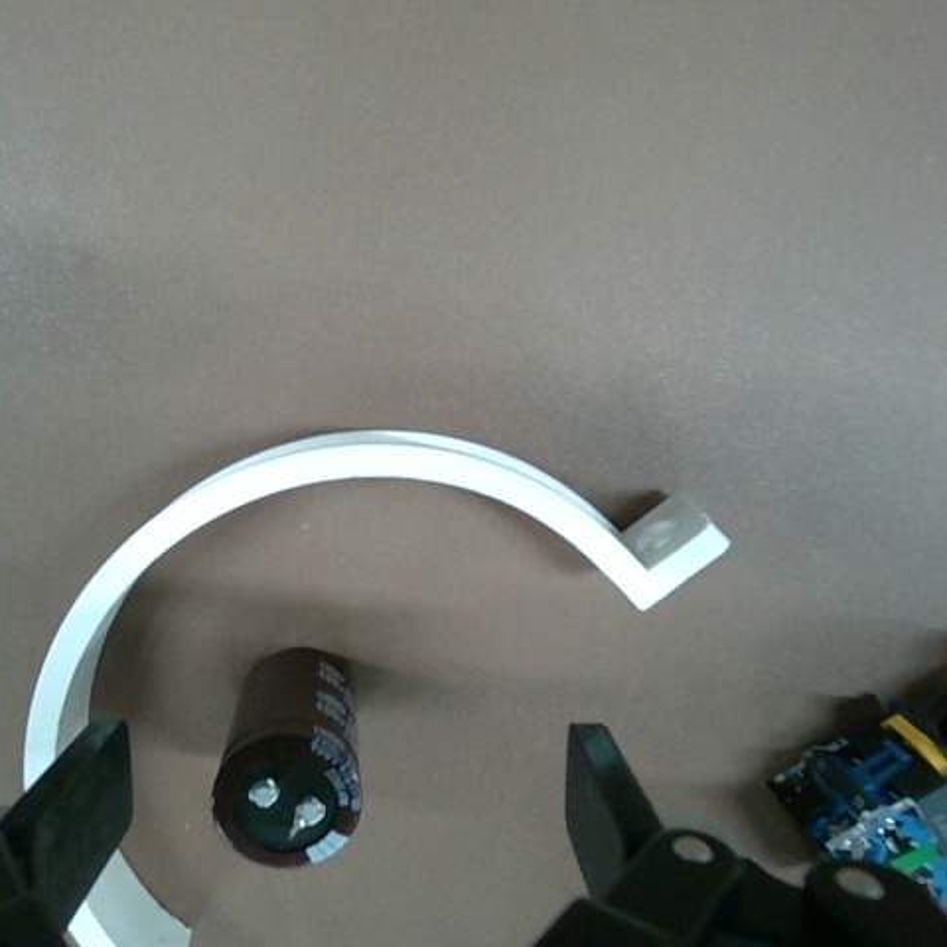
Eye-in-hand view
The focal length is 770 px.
Where is the capacitor located at (292, 760) left-right relative to the gripper fingers, and how far?
=> Left: 1.0 cm
